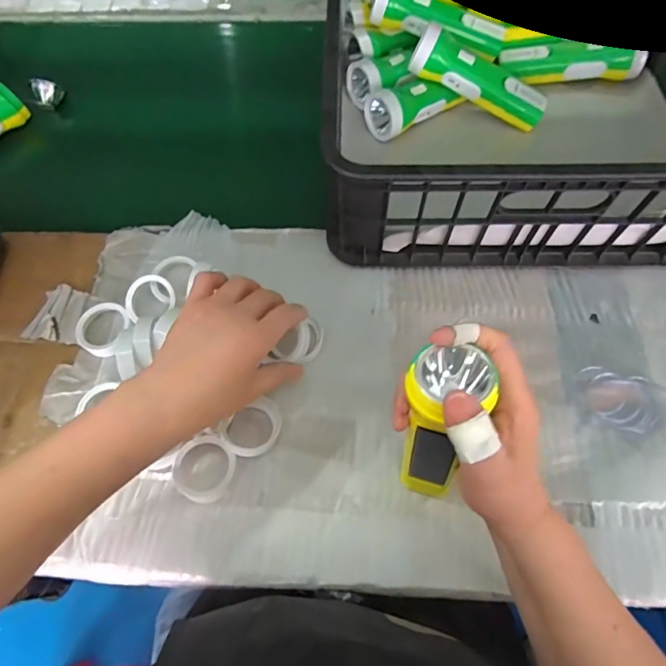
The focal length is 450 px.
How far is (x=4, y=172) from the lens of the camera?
615 millimetres

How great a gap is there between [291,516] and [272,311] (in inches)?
6.73

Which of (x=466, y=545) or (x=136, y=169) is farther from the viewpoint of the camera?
(x=136, y=169)

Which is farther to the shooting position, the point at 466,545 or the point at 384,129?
the point at 384,129

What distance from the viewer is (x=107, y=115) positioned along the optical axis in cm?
84.0

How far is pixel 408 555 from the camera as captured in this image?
0.363 m

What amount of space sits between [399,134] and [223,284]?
0.316m

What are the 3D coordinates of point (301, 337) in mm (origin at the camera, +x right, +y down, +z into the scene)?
(-28, 4, 400)

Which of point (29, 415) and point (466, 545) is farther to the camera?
point (29, 415)

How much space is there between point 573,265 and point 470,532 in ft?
0.949

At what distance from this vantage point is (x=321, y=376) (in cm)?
43.1

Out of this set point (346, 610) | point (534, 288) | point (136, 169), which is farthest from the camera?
point (136, 169)

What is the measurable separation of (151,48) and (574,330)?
849 millimetres

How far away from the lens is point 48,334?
45.3 centimetres

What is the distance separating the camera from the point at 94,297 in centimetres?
46.5

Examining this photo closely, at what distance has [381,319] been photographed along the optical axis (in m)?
0.448

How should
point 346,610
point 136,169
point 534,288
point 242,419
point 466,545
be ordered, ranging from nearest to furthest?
1. point 346,610
2. point 466,545
3. point 242,419
4. point 534,288
5. point 136,169

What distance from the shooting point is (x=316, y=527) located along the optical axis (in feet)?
1.212

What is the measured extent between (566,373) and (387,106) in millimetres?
345

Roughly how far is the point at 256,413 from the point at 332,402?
7.1 centimetres

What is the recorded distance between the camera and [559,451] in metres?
0.393

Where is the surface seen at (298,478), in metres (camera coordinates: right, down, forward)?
(-0.030, 0.125, 0.385)

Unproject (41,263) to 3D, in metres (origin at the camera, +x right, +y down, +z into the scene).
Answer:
(-0.318, -0.076, 0.489)
